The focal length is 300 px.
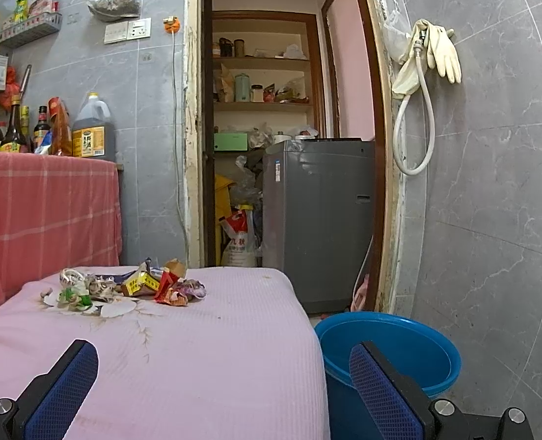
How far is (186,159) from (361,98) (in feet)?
3.89

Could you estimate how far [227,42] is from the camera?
6.843 feet

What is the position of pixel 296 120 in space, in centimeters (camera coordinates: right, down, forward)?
(21.4, -77.3, 227.4)

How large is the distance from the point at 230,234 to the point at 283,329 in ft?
5.17

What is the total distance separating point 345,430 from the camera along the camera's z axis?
364 mm

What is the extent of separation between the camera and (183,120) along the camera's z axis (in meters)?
0.91

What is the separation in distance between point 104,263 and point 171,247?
25.4 cm

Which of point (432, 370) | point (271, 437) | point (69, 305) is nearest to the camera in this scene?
point (271, 437)

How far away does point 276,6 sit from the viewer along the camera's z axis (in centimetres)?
201.2

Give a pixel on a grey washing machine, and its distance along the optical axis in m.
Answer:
(322,217), 1.384 m

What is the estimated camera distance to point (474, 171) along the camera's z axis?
749mm

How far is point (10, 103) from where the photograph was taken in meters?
0.73

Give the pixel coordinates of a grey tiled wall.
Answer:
(518, 222)

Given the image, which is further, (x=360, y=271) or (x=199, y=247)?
(x=360, y=271)

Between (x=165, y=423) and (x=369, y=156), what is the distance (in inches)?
56.09

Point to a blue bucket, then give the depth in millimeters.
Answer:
[416, 352], 505 millimeters

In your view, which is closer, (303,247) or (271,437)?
(271,437)

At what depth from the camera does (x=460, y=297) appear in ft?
2.60

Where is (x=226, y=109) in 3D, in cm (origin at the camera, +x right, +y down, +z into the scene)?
(-30.8, -84.2, 215.7)

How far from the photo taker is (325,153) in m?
1.35
